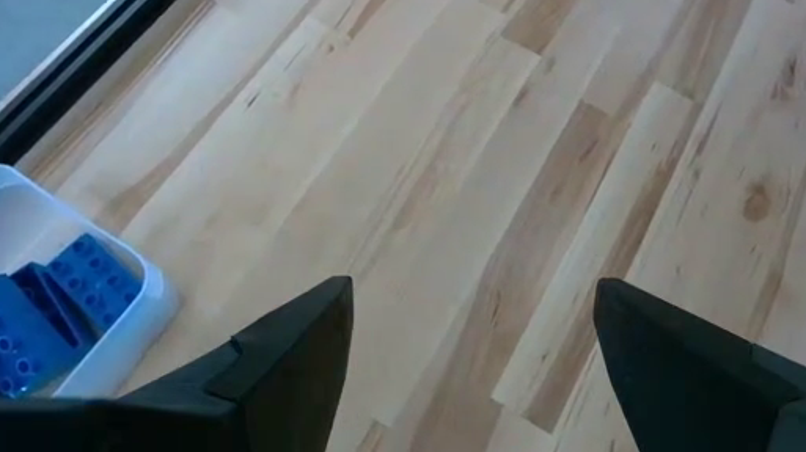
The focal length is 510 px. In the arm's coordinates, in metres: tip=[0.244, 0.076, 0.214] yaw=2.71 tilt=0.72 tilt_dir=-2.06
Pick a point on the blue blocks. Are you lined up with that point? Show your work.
Blue blocks: pixel (25, 313)
Where the gripper would land, going straight down: (436, 373)
Gap right in the picture: about -0.239 m
Gap up in the picture: about 0.029 m
Picture right, in the arm's axes = (cos(yaw), sin(yaw)) = (cos(2.71), sin(2.71)) = (-0.908, 0.418)
Picture up, in the arm's axes = (-sin(yaw), cos(yaw)) = (-0.418, -0.908)
Move = gap right * picture right + gap up * picture up = -0.239 * (-0.908, 0.418) + 0.029 * (-0.418, -0.908) = (0.205, -0.126) m
Goal = tip + move = (0.244, 0.076) + (0.205, -0.126) = (0.449, -0.050) m
Length of the move = sqrt(0.205^2 + (-0.126)^2) = 0.241 m
Lined up (within 0.02 m)? 0.241 >= 0.02, so no
